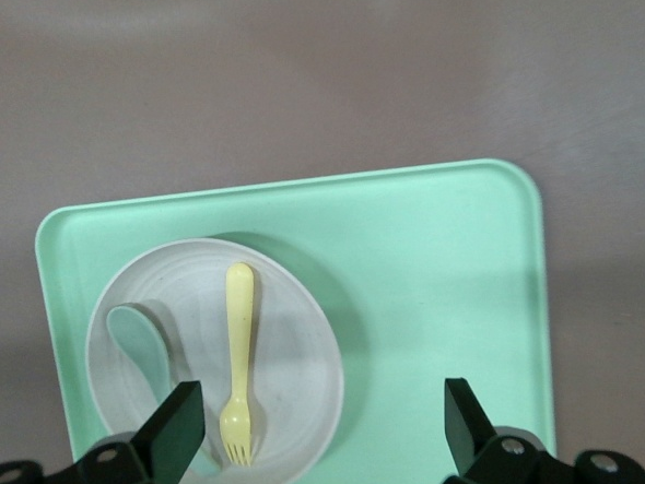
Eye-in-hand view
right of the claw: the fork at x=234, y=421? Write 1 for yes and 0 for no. 0
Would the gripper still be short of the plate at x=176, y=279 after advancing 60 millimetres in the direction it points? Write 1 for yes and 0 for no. 1
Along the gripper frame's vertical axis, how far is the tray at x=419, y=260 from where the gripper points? The gripper's vertical error to the tray at x=419, y=260, expressed in its own frame, is 26 millimetres up.
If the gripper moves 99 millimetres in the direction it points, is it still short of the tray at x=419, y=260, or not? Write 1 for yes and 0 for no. 1
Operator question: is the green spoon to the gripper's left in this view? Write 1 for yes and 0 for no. 1
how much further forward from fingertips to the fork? Close to 145 millimetres.
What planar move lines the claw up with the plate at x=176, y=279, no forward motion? Move the gripper 121 millimetres left and 8 millimetres up.
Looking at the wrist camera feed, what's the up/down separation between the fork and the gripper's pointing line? That's 99 millimetres down, gripper frame.
